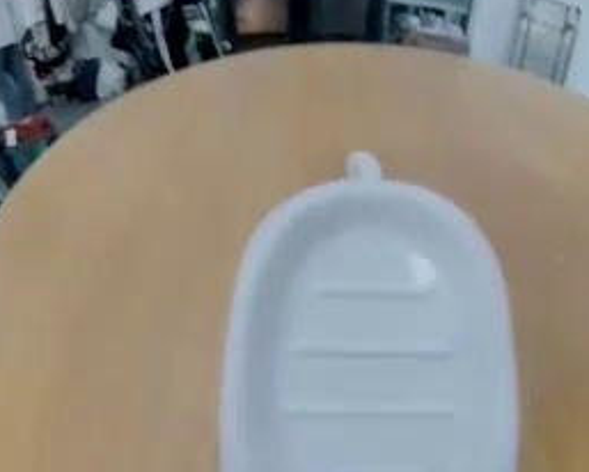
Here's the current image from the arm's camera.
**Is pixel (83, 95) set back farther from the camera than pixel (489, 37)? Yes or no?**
yes

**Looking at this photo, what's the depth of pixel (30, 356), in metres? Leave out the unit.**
0.21

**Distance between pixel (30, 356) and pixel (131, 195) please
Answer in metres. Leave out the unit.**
0.17

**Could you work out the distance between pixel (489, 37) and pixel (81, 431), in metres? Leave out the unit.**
3.07

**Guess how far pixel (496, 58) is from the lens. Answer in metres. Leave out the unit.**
2.32

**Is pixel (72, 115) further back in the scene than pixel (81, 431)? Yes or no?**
yes

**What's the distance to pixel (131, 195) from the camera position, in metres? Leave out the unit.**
0.33

